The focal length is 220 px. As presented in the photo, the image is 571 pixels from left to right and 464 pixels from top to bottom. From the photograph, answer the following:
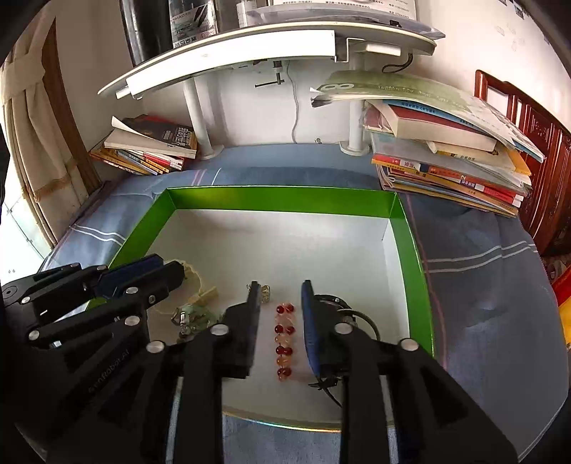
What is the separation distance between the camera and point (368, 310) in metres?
0.191

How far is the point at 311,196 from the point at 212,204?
11.9 cm

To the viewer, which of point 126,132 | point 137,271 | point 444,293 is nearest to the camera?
point 137,271

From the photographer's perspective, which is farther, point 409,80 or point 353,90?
point 409,80

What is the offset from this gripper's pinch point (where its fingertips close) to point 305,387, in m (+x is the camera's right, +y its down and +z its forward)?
(0.018, 0.091, 0.017)

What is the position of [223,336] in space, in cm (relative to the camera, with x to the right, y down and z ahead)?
(-2.2, 3.9, 7.3)

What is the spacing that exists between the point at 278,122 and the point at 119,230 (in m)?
0.414

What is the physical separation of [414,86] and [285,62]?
0.907 ft

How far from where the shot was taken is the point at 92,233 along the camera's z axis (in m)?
0.328

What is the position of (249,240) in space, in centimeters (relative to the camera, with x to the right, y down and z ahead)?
(-4.0, 1.0, 27.0)

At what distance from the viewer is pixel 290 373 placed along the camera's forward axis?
0.515ft

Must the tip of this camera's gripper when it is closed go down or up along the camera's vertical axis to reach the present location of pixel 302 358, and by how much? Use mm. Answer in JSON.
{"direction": "down", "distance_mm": 71}

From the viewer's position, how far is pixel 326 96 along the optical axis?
21.1 centimetres

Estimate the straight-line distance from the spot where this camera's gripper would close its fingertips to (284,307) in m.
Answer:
0.081

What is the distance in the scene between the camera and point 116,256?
0.174 metres

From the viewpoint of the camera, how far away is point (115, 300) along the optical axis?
0.081m

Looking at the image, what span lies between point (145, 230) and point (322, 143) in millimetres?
425

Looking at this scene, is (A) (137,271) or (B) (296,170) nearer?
(A) (137,271)

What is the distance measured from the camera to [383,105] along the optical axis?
24.1cm

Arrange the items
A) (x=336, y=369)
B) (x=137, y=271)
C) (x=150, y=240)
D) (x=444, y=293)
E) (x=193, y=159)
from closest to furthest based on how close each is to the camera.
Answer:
1. (x=336, y=369)
2. (x=137, y=271)
3. (x=444, y=293)
4. (x=150, y=240)
5. (x=193, y=159)

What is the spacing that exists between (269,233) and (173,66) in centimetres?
23.0

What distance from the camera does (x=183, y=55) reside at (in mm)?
154

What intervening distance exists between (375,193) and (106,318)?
23.2cm

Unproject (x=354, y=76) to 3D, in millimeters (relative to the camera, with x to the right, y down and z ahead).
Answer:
(105, -228, 250)

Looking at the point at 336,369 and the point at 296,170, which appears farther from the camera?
the point at 296,170

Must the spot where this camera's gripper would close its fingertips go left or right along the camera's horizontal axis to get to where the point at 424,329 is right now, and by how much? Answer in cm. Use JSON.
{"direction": "right", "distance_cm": 9.2}

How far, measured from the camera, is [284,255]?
0.817 ft
